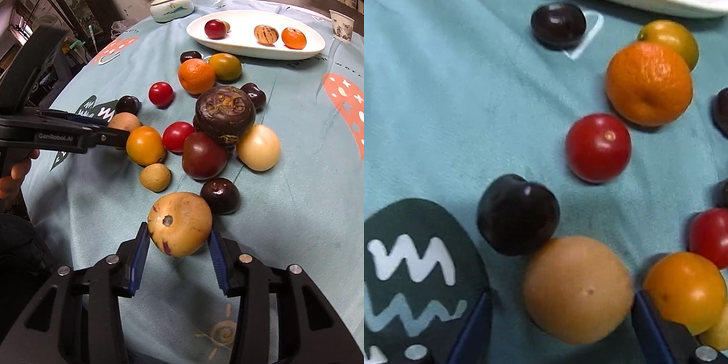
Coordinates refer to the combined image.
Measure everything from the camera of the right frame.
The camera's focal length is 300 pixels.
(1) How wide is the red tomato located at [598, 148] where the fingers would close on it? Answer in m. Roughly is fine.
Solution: I'd estimate 0.03 meters.
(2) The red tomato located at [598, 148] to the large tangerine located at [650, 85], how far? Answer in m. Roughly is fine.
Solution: Roughly 0.04 meters.
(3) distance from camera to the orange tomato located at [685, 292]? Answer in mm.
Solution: It's about 108 millimeters away.
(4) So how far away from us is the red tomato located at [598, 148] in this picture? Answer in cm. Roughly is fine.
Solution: The red tomato located at [598, 148] sits about 12 centimeters away.
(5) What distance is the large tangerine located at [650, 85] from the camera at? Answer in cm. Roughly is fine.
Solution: About 12 centimeters from the camera.
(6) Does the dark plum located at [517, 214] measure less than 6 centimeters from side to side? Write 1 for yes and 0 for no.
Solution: 1
